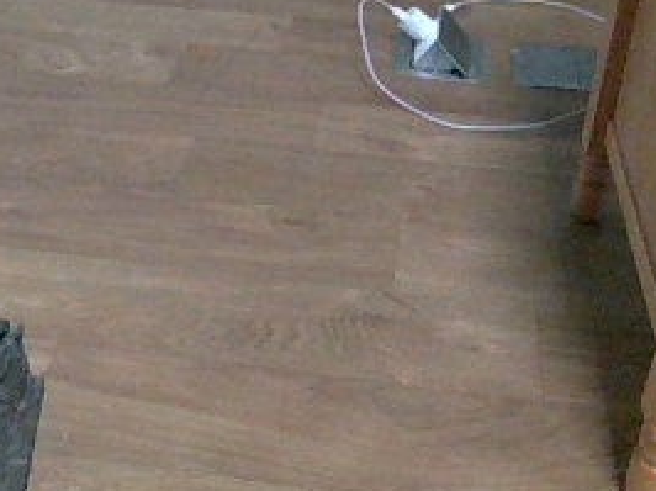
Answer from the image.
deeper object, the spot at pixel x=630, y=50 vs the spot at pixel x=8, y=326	The spot at pixel x=630, y=50
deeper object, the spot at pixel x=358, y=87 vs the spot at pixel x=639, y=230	The spot at pixel x=358, y=87
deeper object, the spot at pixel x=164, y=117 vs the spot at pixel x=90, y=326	The spot at pixel x=164, y=117
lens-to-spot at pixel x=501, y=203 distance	1044 mm
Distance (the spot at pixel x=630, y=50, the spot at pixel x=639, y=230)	183 mm
